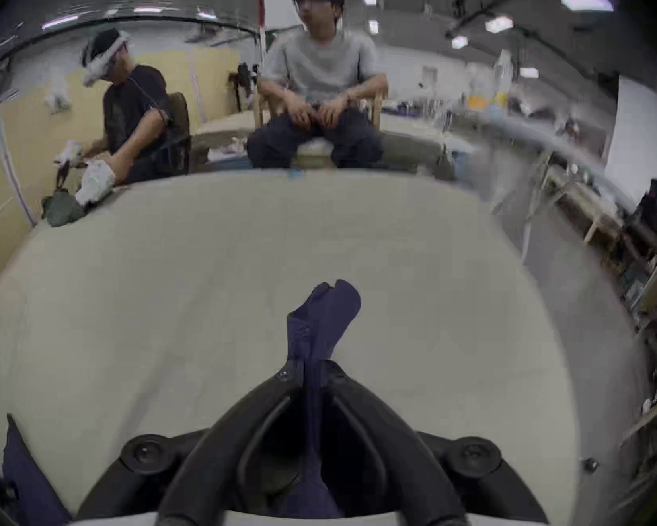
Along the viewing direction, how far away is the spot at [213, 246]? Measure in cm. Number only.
32.9
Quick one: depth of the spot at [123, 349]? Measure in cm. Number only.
18.9
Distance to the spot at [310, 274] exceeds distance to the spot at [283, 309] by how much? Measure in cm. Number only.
3.9
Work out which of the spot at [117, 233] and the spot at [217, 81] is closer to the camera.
spot at [117, 233]
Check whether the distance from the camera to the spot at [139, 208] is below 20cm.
no
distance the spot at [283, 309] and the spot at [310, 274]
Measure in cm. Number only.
6.1
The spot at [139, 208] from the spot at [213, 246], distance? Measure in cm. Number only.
34.2
